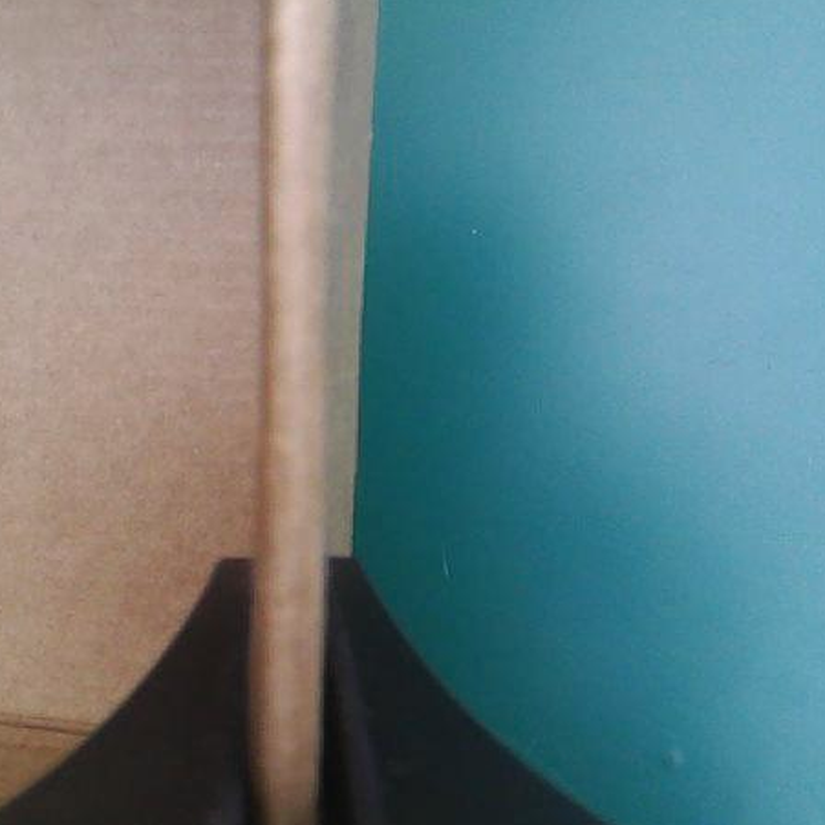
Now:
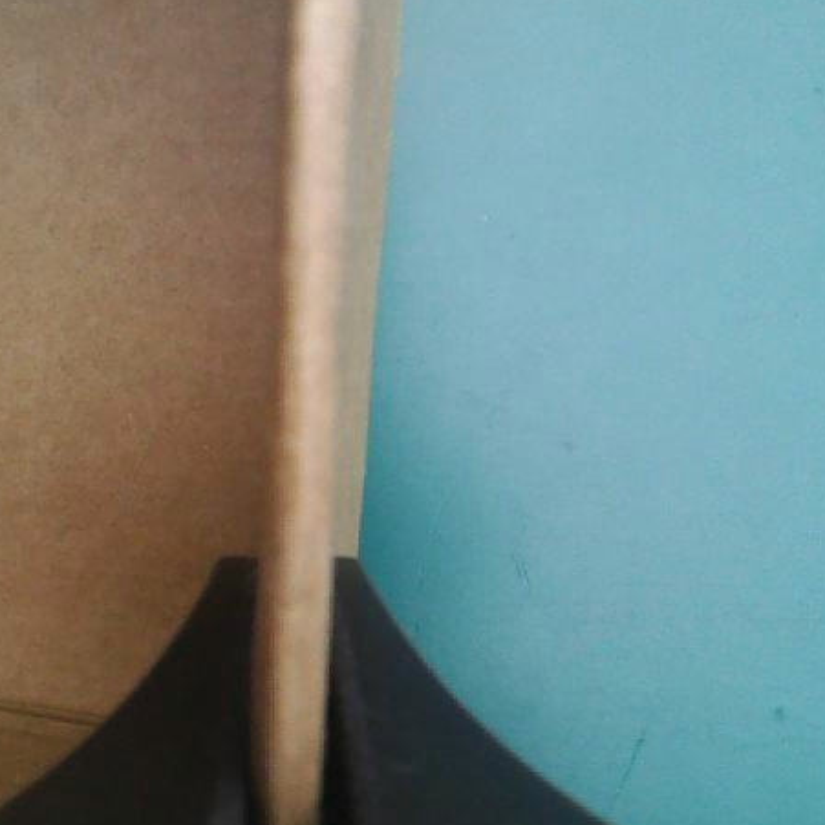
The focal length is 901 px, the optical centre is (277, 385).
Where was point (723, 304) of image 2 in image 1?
[667, 342]
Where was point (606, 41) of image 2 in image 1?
[596, 74]
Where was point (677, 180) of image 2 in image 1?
[643, 215]
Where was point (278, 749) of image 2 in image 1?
moved
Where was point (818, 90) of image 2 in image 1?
[809, 137]
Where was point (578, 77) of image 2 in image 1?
[563, 108]
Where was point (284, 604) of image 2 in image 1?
moved
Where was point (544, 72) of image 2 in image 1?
[531, 101]
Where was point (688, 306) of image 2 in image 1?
[631, 339]
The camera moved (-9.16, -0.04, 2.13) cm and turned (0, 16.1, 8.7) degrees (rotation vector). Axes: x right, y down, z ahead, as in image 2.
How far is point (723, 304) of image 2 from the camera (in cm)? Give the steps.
In image 1: (667, 342)
Lens distortion: small
Without the rotation = (667, 342) rotated by (0, -16.1, -8.7) degrees = (384, 309)
Shift in x = 384 - 723 = -339 px
Pixels from centre = 384 - 277 = 107 px
Depth = (focal length * move right - pixels from centre * move ahead) / shift = (901 * (-9.16) - 107 * 2.13) / (-339) = (-8253.16 - 227.91) / (-339) = -8481.07 / (-339) = 25.0 cm
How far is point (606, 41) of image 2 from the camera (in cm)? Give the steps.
In image 1: (596, 74)
Lens distortion: small
Without the rotation = (596, 74) rotated by (0, -16.1, -8.7) degrees = (284, 65)
Shift in x = 284 - 606 = -322 px
Pixels from centre = 284 - 277 = 7 px
Depth = (focal length * move right - pixels from centre * move ahead) / shift = (901 * (-9.16) - 7 * 2.13) / (-322) = (-8253.16 - 14.91) / (-322) = -8268.07 / (-322) = 25.7 cm
